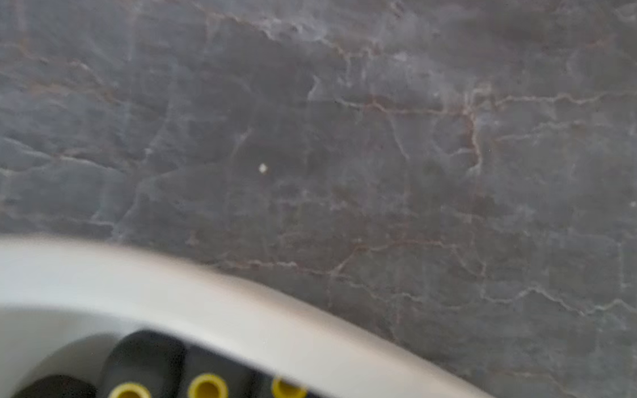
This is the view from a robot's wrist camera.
Please tell me the depth of the surface at [490, 337] as seen from the camera. [meters] No need to be exact. Just the number.
0.10
what depth is the surface at [449, 142] at
[meters] No need to be exact. Just the number.
0.10
Please verify whether the lens is less than 0.24 m from the surface at [628, 167].
Yes.
